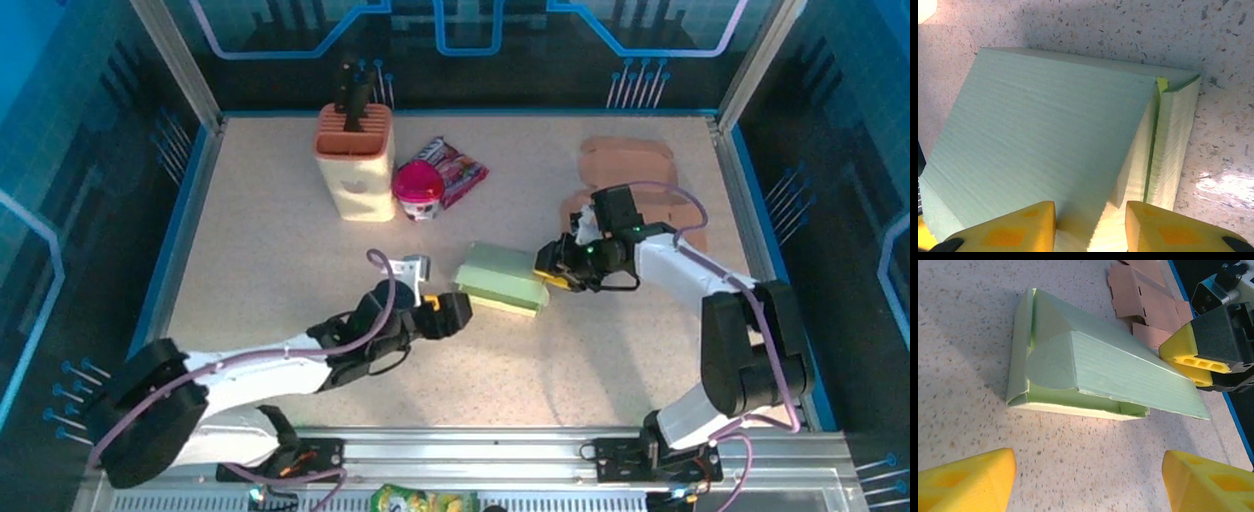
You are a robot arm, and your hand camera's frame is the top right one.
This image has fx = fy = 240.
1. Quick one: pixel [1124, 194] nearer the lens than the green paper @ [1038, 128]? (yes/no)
yes
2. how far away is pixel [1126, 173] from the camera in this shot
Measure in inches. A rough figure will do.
4 in
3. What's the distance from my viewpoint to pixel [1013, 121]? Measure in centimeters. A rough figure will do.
13 cm
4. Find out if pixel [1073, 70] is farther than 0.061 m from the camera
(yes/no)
yes
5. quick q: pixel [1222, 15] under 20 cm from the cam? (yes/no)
yes
